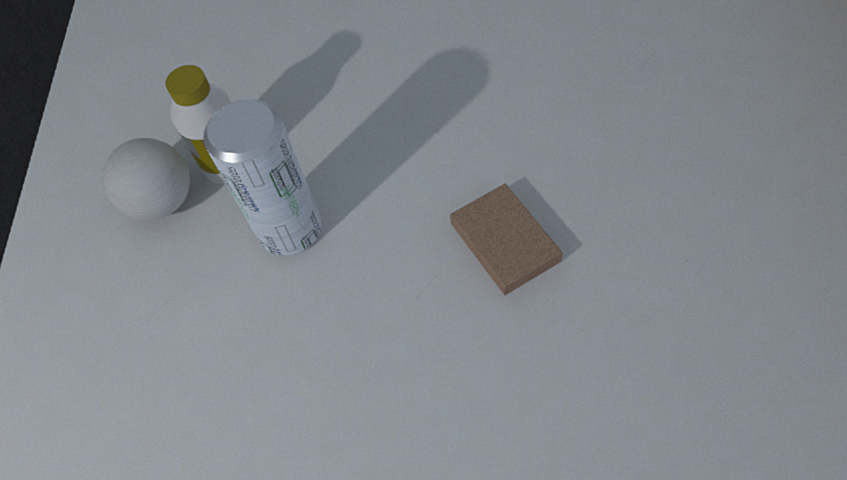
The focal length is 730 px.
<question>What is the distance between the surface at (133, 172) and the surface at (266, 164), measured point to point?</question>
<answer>14cm</answer>
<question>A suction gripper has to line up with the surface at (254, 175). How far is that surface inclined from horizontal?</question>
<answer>90°</answer>
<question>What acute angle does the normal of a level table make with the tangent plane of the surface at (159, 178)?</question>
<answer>38°</answer>
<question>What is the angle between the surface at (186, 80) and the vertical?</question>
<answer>90°</answer>
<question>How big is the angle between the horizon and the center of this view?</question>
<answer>60°</answer>
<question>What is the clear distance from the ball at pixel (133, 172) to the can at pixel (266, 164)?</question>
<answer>6cm</answer>
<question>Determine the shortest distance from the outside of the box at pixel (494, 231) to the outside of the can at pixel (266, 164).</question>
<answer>11cm</answer>
